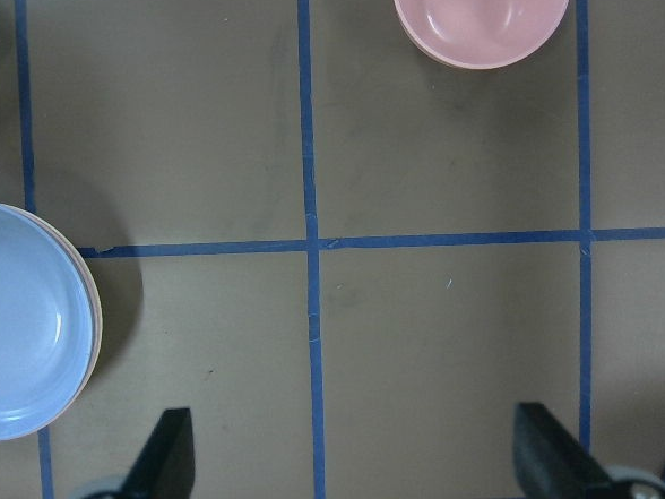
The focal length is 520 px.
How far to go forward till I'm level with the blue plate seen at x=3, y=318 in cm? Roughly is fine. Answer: Approx. 30 cm.
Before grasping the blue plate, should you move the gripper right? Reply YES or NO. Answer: NO.
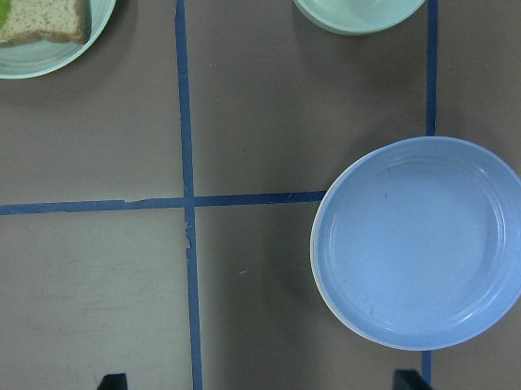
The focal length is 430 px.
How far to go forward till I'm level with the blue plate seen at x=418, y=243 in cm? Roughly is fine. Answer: Approx. 28 cm.
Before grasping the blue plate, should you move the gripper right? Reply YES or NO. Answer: YES.
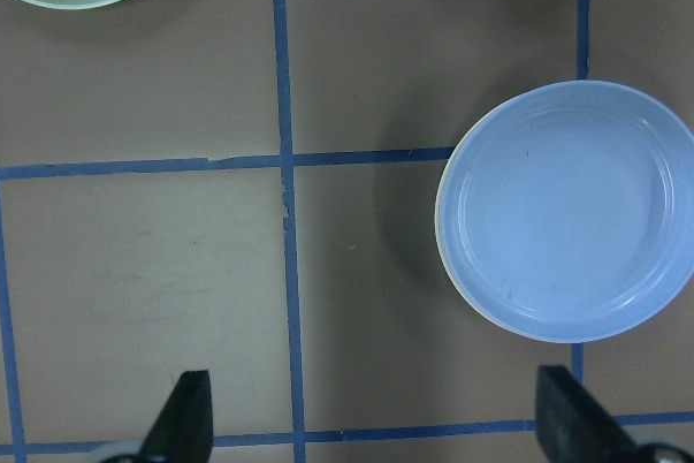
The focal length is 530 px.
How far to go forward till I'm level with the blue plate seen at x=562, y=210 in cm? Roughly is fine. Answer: Approx. 28 cm.
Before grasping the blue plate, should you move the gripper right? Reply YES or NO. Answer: YES.
